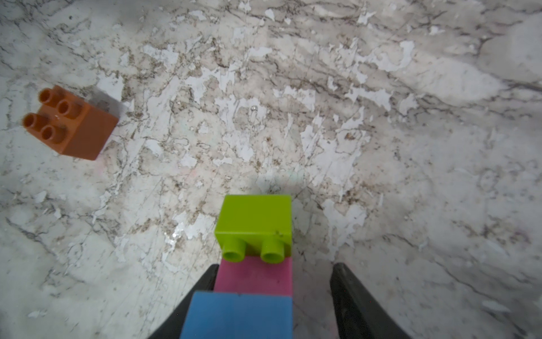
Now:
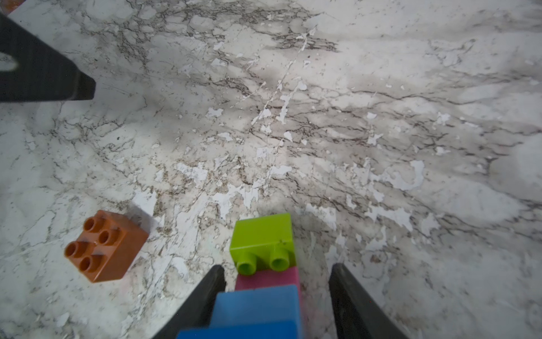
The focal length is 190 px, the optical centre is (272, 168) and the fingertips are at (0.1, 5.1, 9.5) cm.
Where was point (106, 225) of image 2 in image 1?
[65, 98]
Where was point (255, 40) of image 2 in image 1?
out of view
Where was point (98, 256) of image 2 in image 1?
[61, 129]
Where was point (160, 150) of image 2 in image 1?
[122, 31]
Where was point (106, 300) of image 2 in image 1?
[81, 179]
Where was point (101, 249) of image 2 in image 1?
[64, 122]
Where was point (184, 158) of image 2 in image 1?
[151, 40]
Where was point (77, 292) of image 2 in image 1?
[51, 174]
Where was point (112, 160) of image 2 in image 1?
[67, 42]
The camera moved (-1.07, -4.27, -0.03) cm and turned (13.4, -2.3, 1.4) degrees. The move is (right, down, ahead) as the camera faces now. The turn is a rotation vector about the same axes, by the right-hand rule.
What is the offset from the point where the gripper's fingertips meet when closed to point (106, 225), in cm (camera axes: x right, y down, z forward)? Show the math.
In image 1: (65, 98)
Lens distortion: small, but non-square pixels can throw off triangulation
Depth by eye ≈ 12.6 cm
Right of the camera ≈ -11.1 cm
Down from the camera ≈ 3.5 cm
Offset = (right, down, depth) − fingertips = (-11.1, 3.5, 12.6) − (0.1, 5.1, 9.5) = (-11.2, -1.6, 3.1) cm
Between the fingers? no
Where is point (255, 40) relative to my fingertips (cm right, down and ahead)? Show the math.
In image 1: out of view, so can't triangulate
Depth by eye ≈ 20.0 cm
Right of the camera ≈ -1.8 cm
Down from the camera ≈ -12.5 cm
Offset = (right, down, depth) − fingertips = (-1.8, -12.5, 20.0) − (0.1, 5.1, 9.5) = (-1.9, -17.6, 10.5) cm
Between the fingers? no
